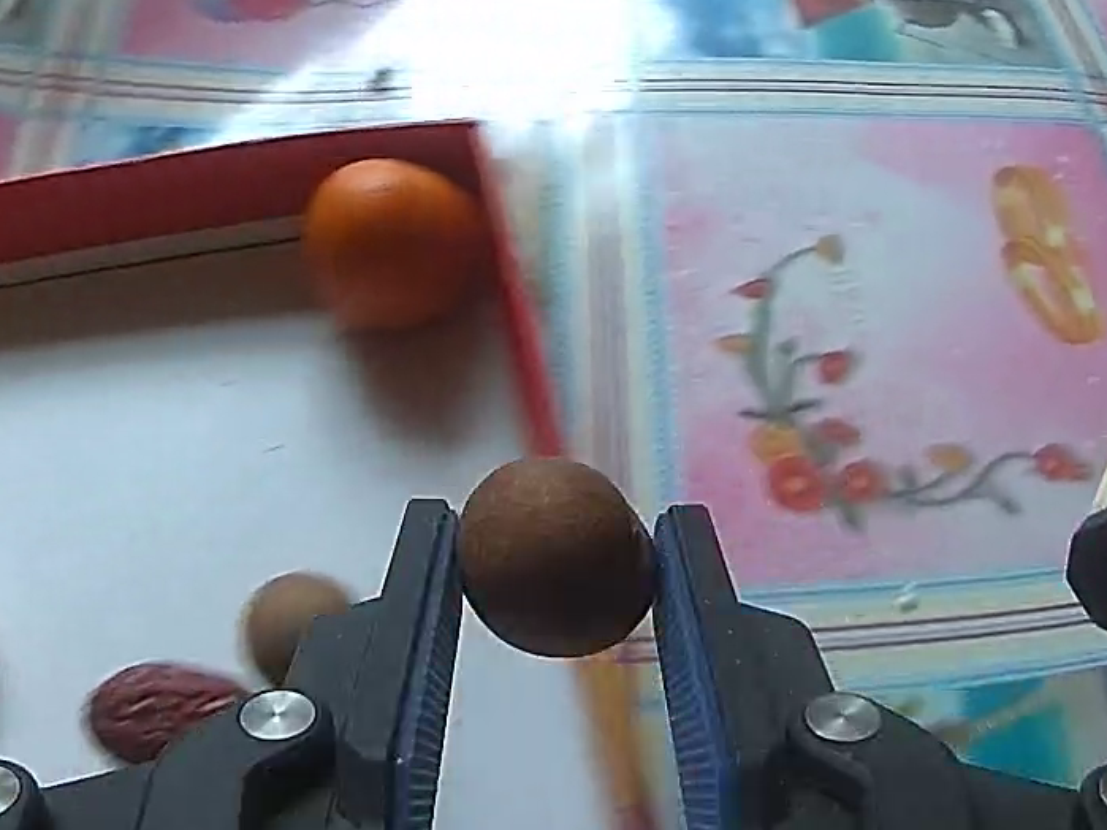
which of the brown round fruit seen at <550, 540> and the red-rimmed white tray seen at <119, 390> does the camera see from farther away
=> the red-rimmed white tray
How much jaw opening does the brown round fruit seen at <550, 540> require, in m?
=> about 0.023m
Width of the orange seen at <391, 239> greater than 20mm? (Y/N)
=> Y
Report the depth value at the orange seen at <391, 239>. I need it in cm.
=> about 18.5cm
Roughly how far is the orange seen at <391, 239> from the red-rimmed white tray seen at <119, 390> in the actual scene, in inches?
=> about 2.7in
